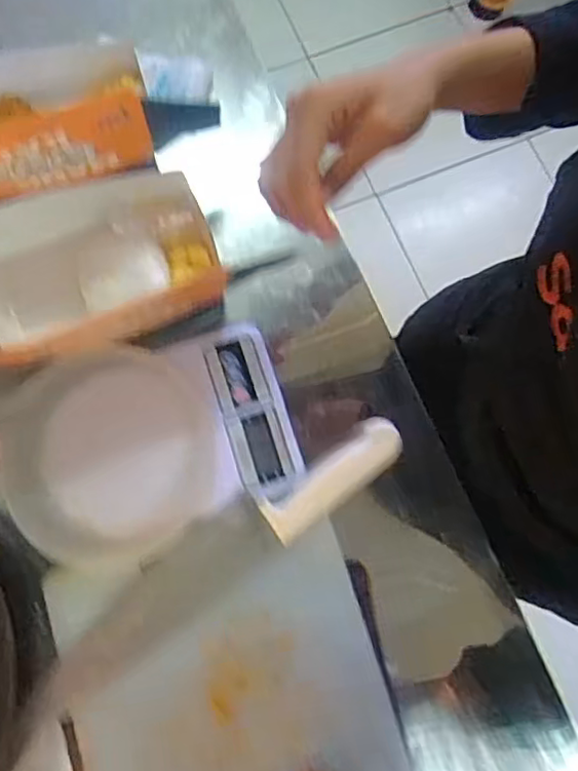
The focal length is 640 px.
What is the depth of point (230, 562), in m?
0.487
